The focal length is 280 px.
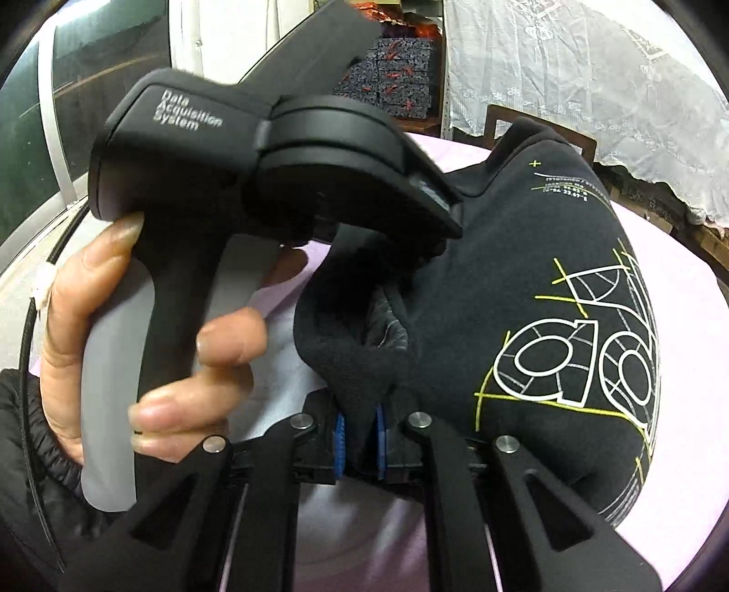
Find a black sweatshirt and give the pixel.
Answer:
(524, 283)

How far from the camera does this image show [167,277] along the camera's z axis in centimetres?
7.1

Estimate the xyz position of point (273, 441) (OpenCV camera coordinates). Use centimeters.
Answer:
(-2.5, 4.0, 7.0)

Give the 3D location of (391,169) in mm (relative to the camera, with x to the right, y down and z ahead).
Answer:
(8, -33, 66)

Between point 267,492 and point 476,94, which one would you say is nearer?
point 267,492

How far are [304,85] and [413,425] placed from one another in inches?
4.57

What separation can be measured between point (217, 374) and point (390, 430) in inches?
2.32

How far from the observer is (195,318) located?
3.14 inches

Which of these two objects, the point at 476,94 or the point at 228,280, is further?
the point at 476,94

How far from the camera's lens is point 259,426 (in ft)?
0.460

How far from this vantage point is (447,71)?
710 mm

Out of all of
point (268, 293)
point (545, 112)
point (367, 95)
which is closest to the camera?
point (268, 293)

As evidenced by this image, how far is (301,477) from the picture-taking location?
66 millimetres

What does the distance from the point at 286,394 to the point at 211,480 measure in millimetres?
104

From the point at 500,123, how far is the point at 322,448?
2.766ft

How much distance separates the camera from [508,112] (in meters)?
0.555

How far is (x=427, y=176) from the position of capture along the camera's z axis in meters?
0.085

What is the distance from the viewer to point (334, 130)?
0.058 m
